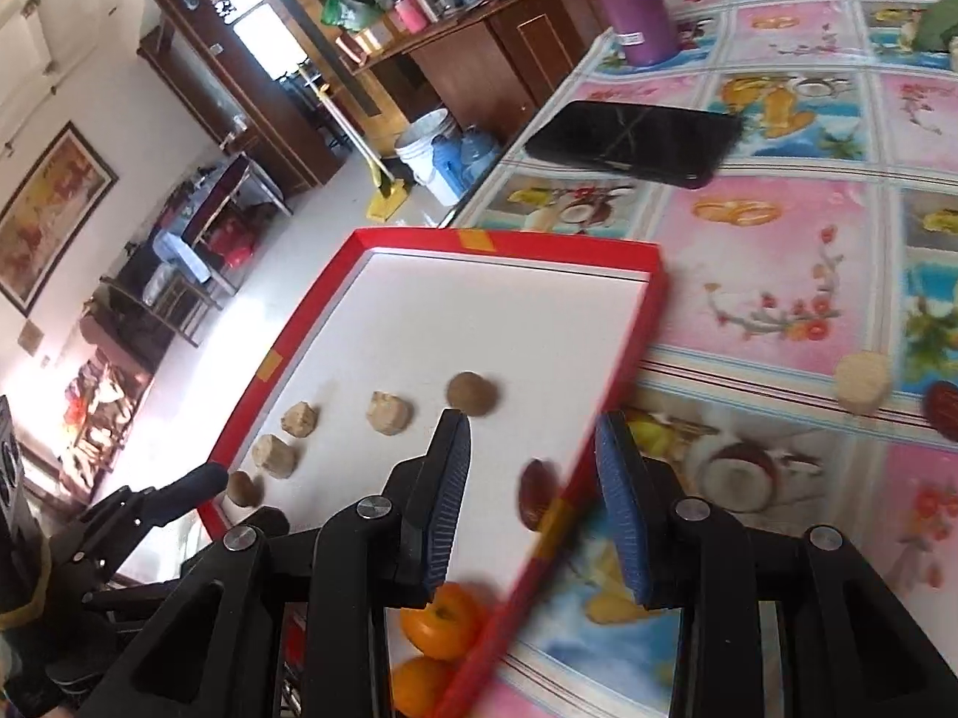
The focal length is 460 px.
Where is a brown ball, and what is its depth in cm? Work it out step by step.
Pixel: (470, 393)
Endpoints: (448, 383), (495, 406)
Apparent size = √((495 − 448)² + (406 − 383)²) = 52 px
True size ≈ 2.6 cm
Distance = focal length × true size ÷ apparent size = 460 × 2.6 ÷ 52 = 23.0 cm
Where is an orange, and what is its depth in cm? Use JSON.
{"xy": [446, 627], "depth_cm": 13.8}
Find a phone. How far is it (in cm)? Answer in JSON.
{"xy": [676, 146], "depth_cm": 28.5}
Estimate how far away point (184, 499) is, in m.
0.169
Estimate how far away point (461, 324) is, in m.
0.272
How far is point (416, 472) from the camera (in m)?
0.093
